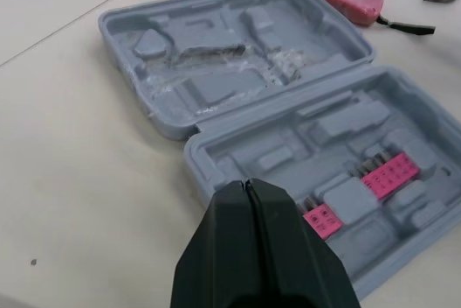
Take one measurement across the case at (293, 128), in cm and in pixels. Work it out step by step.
Physical size ≈ 26.1 cm
Edges: (156, 2), (423, 248)
Size in pixels = √((423 − 156)² + (248 − 2)²) = 363 px
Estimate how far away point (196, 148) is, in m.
0.203
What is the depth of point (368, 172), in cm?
22.7
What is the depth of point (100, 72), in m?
0.257
